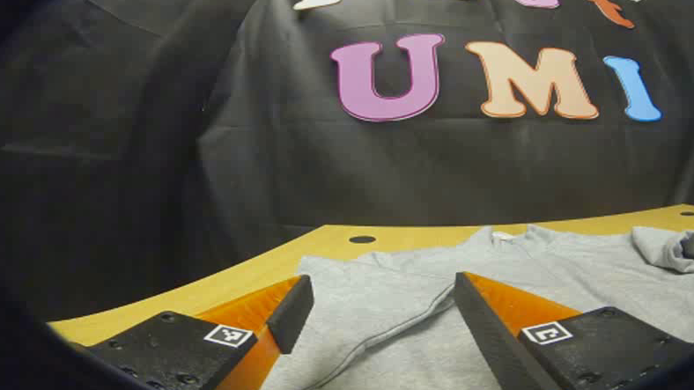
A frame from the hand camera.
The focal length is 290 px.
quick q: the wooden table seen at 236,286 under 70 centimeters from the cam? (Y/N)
Y
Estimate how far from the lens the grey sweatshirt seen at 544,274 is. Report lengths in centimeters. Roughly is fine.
24 centimeters
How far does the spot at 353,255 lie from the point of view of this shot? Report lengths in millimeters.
450 millimeters
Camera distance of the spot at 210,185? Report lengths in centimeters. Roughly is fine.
69 centimeters
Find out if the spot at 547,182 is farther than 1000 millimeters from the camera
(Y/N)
N
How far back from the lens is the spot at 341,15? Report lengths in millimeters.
653 millimeters
